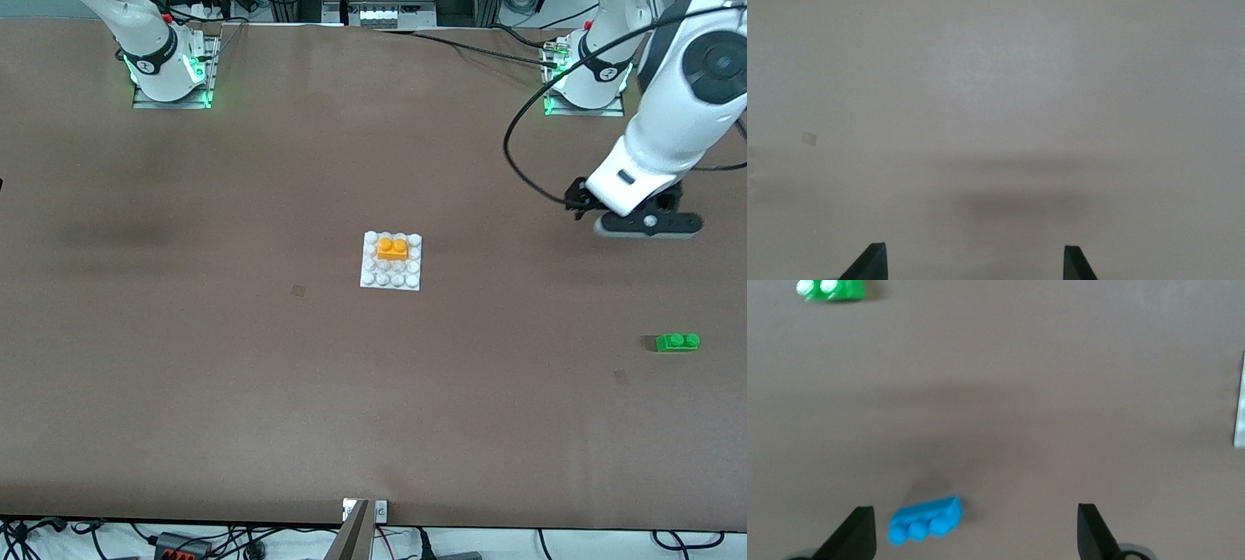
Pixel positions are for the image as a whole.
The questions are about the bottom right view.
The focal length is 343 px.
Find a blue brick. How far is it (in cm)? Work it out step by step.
Location: (924, 520)
Edge pixels: (889, 529), (963, 512)
Span in the image = sqrt((963 - 889)^2 + (529 - 512)^2) = 76 px
Real span: about 10.6 cm
Depth = focal length * real span / span in the image = 343 * 10.6 / 76 = 47.8 cm
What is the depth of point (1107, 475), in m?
0.481
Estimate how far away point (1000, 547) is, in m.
0.521
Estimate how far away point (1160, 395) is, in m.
0.453
